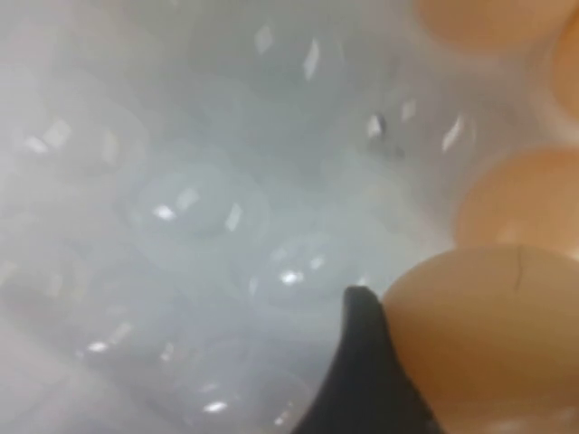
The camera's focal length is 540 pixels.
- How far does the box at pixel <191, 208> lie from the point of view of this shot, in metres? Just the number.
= 0.199
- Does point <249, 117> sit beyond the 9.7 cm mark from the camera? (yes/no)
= yes
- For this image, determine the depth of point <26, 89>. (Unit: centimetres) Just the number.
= 20.1
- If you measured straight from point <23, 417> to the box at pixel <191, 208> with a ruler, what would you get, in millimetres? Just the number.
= 120
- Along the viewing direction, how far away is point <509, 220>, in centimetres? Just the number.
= 15.4
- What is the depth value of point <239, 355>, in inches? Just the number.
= 8.1
